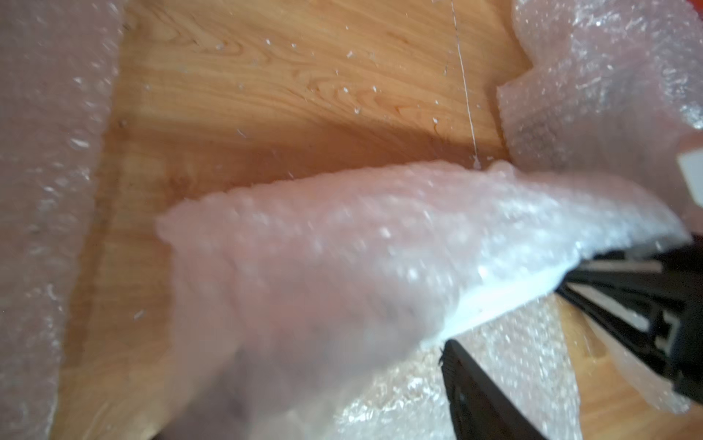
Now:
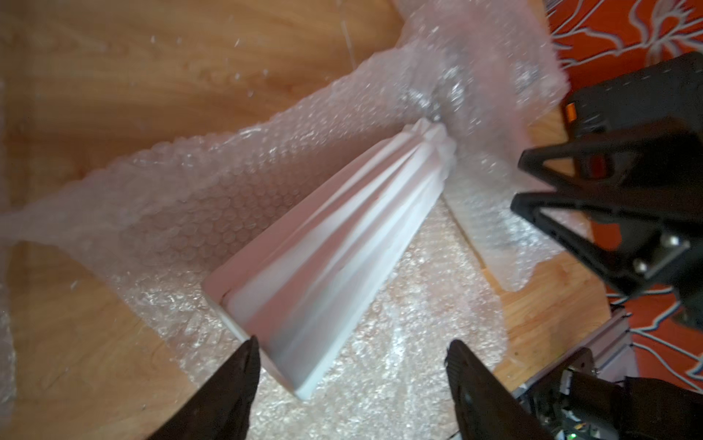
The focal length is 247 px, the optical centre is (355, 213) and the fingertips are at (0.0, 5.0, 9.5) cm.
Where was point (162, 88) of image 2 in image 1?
[269, 95]
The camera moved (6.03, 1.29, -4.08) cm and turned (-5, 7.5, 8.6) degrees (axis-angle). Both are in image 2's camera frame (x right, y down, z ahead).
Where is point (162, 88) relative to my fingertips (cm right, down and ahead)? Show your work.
Match in image 1: (269, 95)
Lens distortion: small
With the camera's turn undone = (269, 95) rotated by (5, -7.5, -8.6) degrees = (205, 77)
Disparity in x = 205 - 162 = 43 px
Pixels from centre = 205 - 355 = -150 px
Depth = (focal length * move right - pixels from centre * move ahead) / disparity = (247 * 6.03 - (-150) * (-4.08)) / 43 = (1489.41 - 612) / 43 = 877.41 / 43 = 20.4 cm
Right of the camera ~ -16.0 cm
Down from the camera ~ -9.6 cm
From the fingertips = (right, down, depth) - fingertips = (-16.0, -9.6, 20.4) - (0.0, 5.0, 9.5) = (-16.0, -14.6, 10.9) cm
Between the fingers? no
